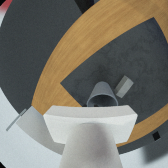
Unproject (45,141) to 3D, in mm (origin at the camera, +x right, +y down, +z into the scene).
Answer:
(-283, 400, 365)

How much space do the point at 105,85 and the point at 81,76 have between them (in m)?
0.092

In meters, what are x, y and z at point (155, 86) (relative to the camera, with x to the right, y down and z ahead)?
(0.292, 0.011, 0.206)

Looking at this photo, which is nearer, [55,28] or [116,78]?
[116,78]

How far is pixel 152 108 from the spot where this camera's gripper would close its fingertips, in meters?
0.357

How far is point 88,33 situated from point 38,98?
41.1 centimetres

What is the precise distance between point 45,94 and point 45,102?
6.2 cm

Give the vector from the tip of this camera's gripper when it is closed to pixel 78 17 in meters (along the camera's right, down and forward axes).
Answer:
(-0.120, -0.994, 0.614)

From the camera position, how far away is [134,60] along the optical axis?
19.6 cm

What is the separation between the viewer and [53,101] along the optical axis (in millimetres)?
347

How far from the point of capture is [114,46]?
196 millimetres

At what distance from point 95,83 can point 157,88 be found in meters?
0.279

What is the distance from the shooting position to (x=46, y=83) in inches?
12.26

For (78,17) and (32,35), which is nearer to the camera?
(78,17)

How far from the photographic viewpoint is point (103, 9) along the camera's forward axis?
15.0cm

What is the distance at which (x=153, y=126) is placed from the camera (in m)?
0.296

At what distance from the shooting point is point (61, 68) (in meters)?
0.266

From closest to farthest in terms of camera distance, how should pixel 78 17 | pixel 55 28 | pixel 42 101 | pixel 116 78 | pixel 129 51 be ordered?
pixel 129 51 → pixel 116 78 → pixel 42 101 → pixel 78 17 → pixel 55 28

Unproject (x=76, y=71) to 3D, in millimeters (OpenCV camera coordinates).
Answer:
(-25, -42, 258)

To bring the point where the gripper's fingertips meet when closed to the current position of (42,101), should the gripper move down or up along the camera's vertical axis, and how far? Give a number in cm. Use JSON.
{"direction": "down", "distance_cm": 5.6}

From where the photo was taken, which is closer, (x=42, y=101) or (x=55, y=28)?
(x=42, y=101)

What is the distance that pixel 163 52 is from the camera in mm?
144

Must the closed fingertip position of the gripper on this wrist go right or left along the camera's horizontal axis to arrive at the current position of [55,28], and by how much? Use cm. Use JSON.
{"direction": "left", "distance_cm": 48.7}

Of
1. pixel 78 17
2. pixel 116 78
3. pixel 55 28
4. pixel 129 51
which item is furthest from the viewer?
pixel 55 28

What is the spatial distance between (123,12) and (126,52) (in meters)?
0.148

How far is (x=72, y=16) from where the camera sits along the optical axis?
770 millimetres

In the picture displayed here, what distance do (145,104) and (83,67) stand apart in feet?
1.052
